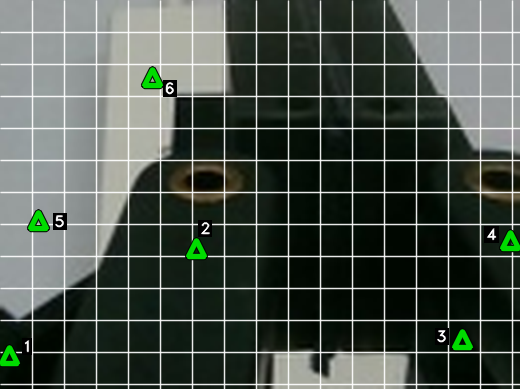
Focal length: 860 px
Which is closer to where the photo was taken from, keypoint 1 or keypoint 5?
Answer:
keypoint 1
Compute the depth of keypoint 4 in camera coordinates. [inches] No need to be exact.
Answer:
3
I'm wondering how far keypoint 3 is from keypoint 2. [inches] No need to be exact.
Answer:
1
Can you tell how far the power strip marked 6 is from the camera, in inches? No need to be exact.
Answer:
11
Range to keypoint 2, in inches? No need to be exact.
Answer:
3
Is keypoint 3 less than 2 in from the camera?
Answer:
No.
